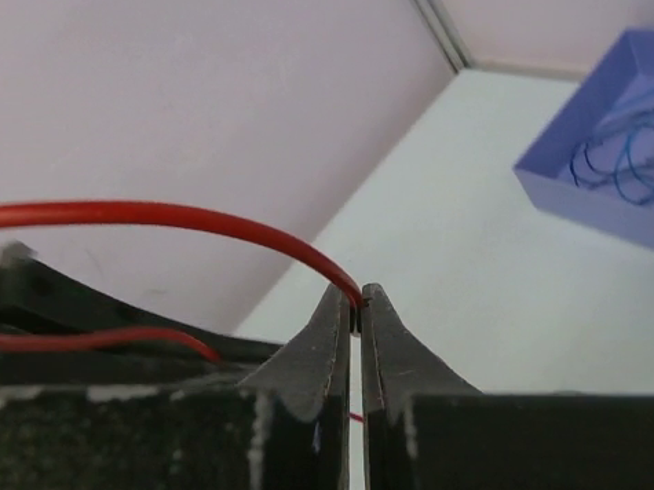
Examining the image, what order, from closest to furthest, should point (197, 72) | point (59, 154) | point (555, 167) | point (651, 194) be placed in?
1. point (651, 194)
2. point (555, 167)
3. point (59, 154)
4. point (197, 72)

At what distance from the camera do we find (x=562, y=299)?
0.523 metres

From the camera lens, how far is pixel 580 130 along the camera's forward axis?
603mm

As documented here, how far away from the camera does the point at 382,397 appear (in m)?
0.073

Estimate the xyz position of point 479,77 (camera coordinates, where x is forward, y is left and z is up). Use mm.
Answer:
(825, -240, 263)

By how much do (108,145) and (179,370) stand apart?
55.3 cm

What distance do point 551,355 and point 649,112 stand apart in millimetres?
312

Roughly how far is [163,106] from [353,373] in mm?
682

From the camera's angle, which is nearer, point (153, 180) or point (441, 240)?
point (441, 240)

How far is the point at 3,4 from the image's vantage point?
1.935 feet

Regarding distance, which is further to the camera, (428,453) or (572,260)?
(572,260)

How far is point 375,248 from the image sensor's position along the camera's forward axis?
735 mm

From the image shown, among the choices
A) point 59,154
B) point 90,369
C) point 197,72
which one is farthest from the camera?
point 197,72

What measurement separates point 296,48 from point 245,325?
0.408 metres

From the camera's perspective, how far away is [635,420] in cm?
3.2

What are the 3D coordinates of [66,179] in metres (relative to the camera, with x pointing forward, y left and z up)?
(0.681, 0.321, 0.081)

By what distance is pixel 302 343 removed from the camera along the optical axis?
0.324 feet

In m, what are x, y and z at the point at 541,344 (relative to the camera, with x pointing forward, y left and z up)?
(0.508, -0.207, -0.096)

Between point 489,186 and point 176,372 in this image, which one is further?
point 489,186

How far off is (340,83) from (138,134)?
0.306 m

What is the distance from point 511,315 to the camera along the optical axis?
0.547 meters

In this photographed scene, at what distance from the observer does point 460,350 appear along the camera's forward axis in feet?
1.840

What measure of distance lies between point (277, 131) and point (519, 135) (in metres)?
0.343
